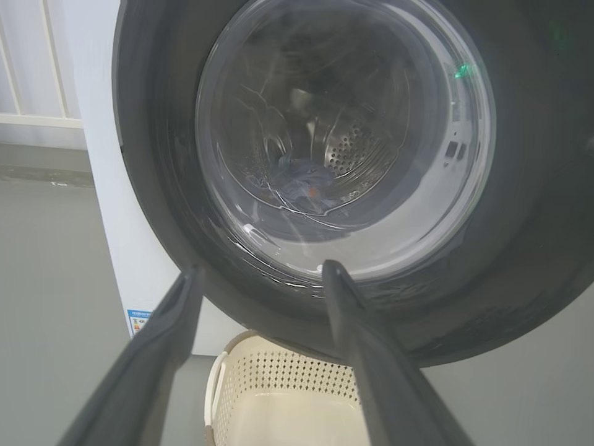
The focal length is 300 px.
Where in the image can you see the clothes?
(303, 183)

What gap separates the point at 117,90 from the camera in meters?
0.30

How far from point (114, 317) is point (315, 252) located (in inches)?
20.52

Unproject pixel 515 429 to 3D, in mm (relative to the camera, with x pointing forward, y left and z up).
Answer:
(571, -425, -400)

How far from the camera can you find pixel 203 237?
16.54 inches

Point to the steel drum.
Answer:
(357, 149)

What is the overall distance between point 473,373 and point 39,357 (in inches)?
36.73

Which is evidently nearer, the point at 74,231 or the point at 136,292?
the point at 136,292

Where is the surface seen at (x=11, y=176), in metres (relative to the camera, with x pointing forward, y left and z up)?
(1.146, 1.195, 0.201)

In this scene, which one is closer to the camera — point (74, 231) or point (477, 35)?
point (477, 35)

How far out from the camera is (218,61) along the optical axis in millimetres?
357

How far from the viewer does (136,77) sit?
31.4cm

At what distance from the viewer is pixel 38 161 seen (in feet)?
3.77

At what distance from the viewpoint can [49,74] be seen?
3.361 feet

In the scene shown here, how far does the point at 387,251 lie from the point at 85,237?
0.93 m

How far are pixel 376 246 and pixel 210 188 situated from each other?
274mm

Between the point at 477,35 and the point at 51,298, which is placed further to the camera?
the point at 51,298

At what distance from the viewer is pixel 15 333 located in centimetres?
57.9

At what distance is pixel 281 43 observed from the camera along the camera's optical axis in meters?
0.35
